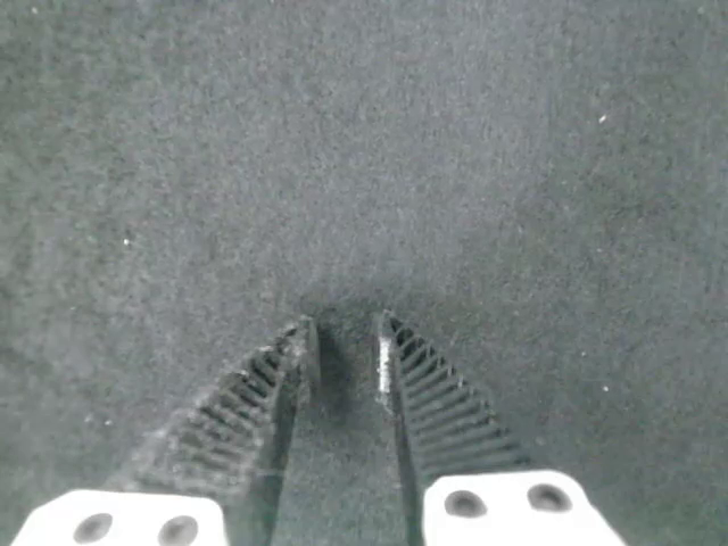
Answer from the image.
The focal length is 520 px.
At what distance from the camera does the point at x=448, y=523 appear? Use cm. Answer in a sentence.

The point at x=448, y=523 appears at a camera distance of 7.1 cm.

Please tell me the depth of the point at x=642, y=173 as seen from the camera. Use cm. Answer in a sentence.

Measured from the camera, the point at x=642, y=173 is 13.1 cm away.

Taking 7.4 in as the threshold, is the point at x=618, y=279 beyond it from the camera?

no

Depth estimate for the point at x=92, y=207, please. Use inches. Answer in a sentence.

From where the picture was taken, the point at x=92, y=207 is about 4.7 in away.

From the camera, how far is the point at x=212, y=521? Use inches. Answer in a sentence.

Measured from the camera, the point at x=212, y=521 is 2.8 in away.

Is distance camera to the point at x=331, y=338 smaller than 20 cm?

yes

